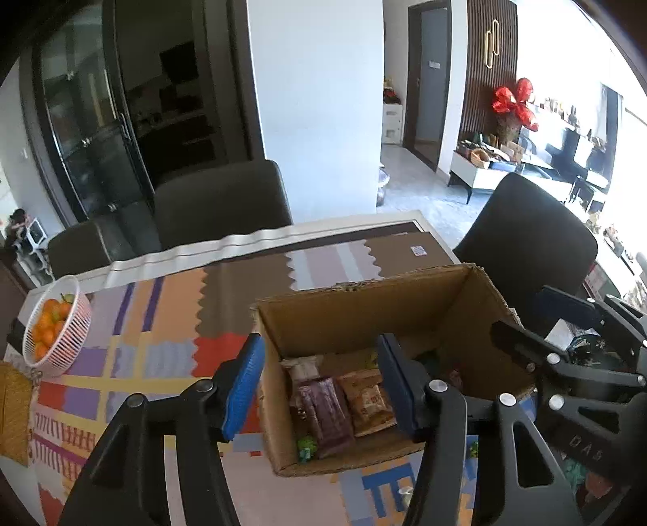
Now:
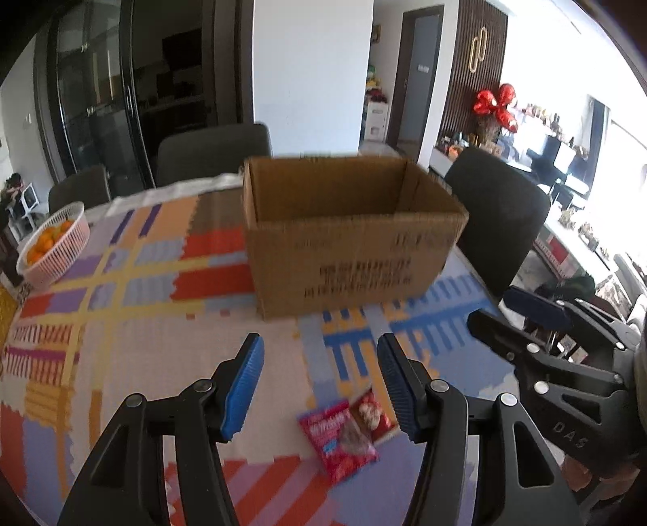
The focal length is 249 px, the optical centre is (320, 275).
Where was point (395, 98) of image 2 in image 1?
[409, 99]
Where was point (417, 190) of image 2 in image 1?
[481, 307]
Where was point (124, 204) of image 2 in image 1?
[123, 271]
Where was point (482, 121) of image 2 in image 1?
[502, 120]
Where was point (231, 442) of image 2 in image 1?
out of view
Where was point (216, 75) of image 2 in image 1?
[216, 91]
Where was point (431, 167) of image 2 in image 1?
[453, 172]
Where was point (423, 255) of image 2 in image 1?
hidden
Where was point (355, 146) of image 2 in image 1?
[376, 161]
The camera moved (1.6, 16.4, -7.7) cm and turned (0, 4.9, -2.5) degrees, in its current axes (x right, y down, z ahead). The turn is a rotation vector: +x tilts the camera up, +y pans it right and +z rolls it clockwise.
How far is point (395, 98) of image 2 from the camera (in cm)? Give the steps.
Match in image 1: (409, 99)
Lens distortion: too large to triangulate
Depth ≈ 268.5 cm
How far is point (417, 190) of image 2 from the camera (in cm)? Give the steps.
Match in image 1: (481, 307)
Lens distortion: too large to triangulate
Depth ≈ 32.1 cm
